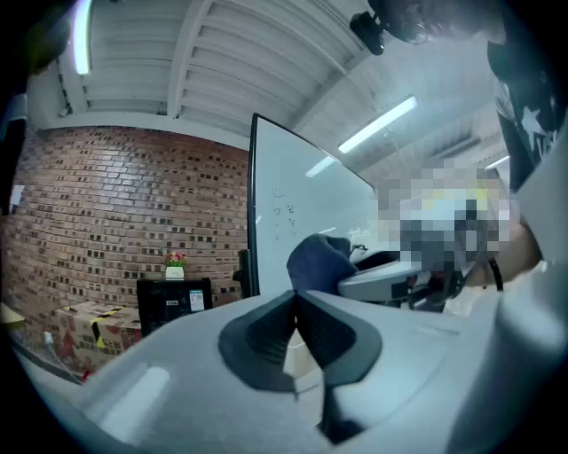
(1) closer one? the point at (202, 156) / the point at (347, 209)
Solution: the point at (347, 209)
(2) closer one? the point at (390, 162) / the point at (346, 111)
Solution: the point at (346, 111)
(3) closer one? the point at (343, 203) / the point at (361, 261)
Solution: the point at (361, 261)
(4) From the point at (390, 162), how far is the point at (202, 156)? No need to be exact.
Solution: 322 cm
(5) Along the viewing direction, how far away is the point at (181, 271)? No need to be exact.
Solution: 72 cm
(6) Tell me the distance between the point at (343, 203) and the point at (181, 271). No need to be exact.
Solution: 106 cm
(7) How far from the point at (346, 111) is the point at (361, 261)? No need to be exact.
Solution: 200 cm
